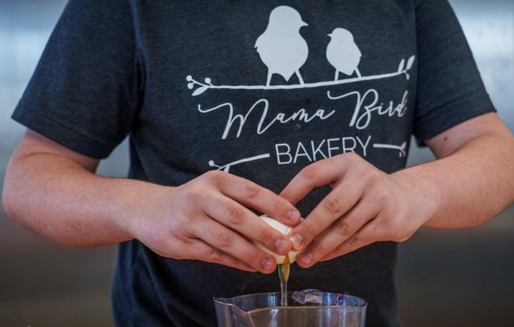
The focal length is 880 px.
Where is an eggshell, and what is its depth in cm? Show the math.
Location: (281, 230)
Endpoints: (265, 215), (283, 262)
Span in the image = √((283 - 265)² + (262 - 215)²) = 50 px
Real span ≈ 5.0 cm
Distance = focal length · real span / span in the image = 880 · 5.0 / 50 = 88.0 cm
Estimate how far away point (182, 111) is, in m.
1.05
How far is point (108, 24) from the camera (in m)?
1.04
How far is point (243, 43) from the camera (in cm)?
106.3
